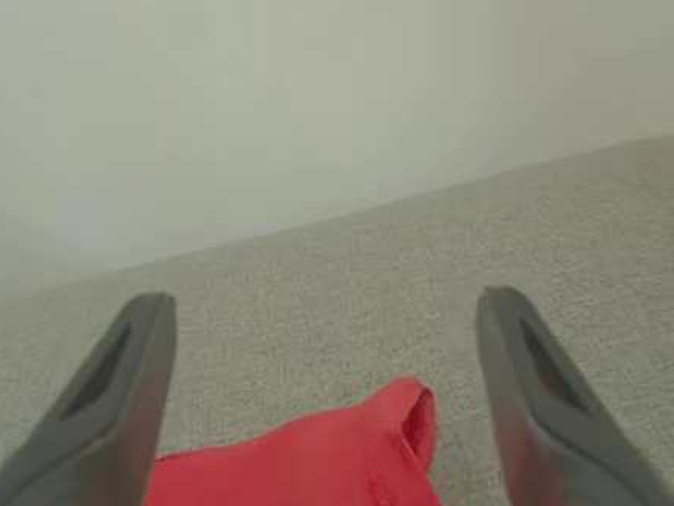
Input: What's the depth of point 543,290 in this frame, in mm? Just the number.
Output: 293
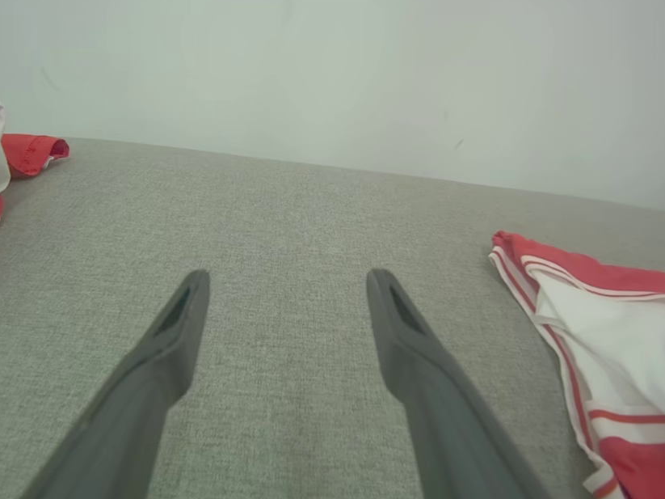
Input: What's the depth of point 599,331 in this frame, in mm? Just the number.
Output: 224
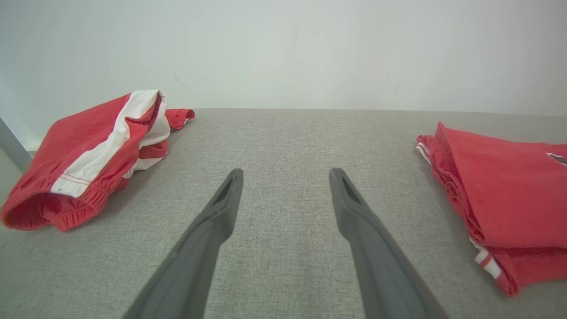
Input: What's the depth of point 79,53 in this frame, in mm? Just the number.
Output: 535
